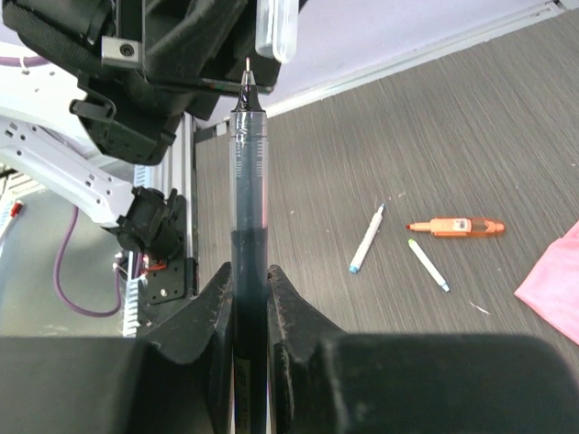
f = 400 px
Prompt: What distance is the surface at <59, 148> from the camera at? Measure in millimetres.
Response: 466 millimetres

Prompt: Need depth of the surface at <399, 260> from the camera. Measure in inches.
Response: 21.6 inches

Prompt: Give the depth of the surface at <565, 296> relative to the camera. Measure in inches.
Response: 18.2 inches

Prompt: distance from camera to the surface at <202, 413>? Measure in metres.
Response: 0.060 metres

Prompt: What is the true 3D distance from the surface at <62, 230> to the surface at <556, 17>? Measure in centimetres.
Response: 96.2 centimetres

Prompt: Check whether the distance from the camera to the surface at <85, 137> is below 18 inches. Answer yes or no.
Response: Yes

